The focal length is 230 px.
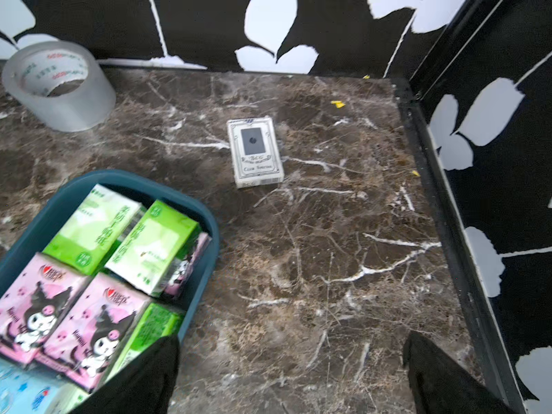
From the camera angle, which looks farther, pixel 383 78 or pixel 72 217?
pixel 383 78

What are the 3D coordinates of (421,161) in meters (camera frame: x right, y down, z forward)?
(0.254, -0.073, 0.392)

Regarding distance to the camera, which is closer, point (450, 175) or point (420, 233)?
point (420, 233)

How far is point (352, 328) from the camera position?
27.6cm

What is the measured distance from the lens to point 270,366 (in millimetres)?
255

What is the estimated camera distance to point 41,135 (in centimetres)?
32.6

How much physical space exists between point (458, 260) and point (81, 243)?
18.79 inches

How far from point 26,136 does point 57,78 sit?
8.7cm

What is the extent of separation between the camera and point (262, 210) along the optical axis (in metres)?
0.318

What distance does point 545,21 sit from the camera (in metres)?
0.264

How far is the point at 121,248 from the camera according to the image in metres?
0.228

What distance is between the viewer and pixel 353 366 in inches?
10.29

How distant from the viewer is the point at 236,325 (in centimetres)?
26.6

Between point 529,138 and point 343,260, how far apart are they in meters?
0.286

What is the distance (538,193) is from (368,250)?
0.225 metres

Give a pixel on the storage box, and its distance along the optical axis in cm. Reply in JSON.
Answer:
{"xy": [119, 176], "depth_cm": 24.6}

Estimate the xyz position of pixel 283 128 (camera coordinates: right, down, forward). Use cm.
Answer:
(1.4, -11.5, 37.0)

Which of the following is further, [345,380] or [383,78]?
[383,78]
